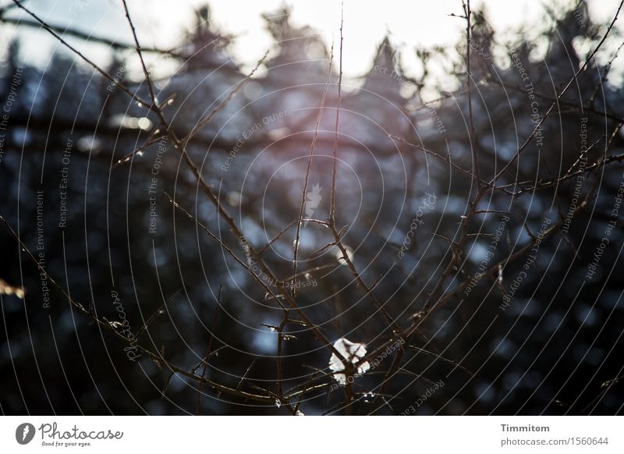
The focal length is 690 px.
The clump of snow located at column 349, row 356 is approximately 4.0 cm in width.
